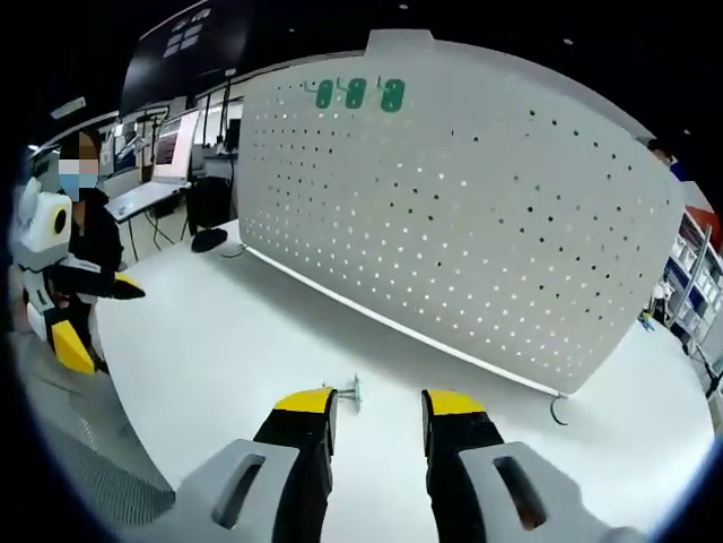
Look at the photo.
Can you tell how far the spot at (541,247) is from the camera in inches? 8.5 inches
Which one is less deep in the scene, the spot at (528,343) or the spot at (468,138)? the spot at (468,138)
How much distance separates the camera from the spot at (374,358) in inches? 12.1 inches
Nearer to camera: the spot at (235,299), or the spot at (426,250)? the spot at (426,250)
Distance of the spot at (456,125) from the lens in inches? 8.1 inches
